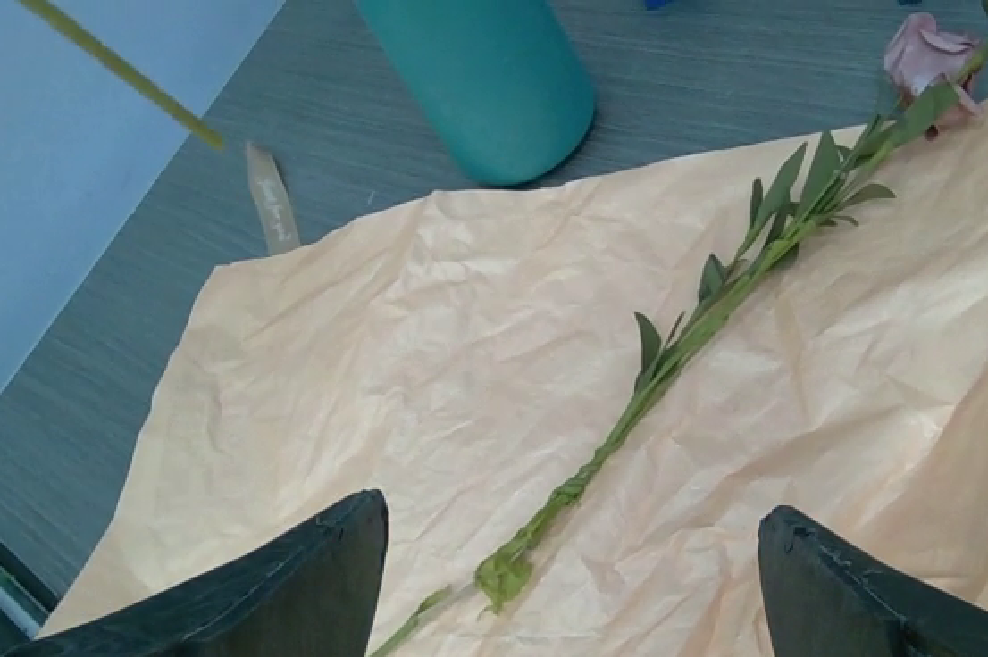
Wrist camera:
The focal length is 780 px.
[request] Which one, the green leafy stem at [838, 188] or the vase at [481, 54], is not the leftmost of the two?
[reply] the green leafy stem
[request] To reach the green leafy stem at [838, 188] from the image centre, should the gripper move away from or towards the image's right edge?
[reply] towards
